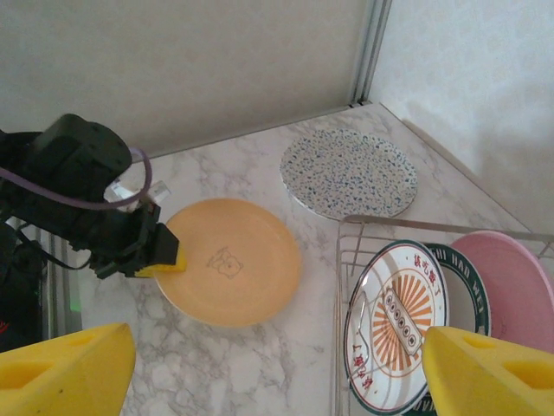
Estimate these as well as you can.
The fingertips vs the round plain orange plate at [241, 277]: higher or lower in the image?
The fingertips are lower in the image.
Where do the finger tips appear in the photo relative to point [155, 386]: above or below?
In the photo, the finger tips are above point [155, 386].
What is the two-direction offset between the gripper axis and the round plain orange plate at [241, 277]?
Shift 5.4 cm to the left and 20.9 cm down.
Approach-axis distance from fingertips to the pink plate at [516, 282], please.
I'd say 19.0 cm.
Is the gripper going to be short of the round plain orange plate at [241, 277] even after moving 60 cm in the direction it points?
no
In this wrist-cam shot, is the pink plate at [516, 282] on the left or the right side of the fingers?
Right, no doubt.
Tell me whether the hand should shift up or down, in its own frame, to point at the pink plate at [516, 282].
To aim directly at the pink plate at [516, 282], the end effector must shift, in its own frame, down.
